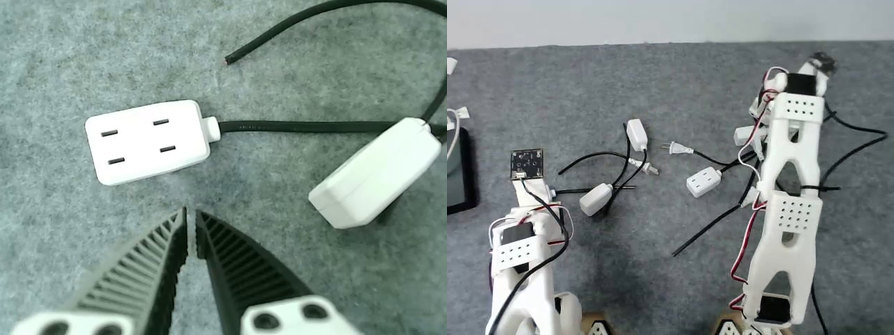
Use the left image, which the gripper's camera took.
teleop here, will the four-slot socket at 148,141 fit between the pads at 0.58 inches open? no
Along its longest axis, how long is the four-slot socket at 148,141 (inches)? 2.2 inches
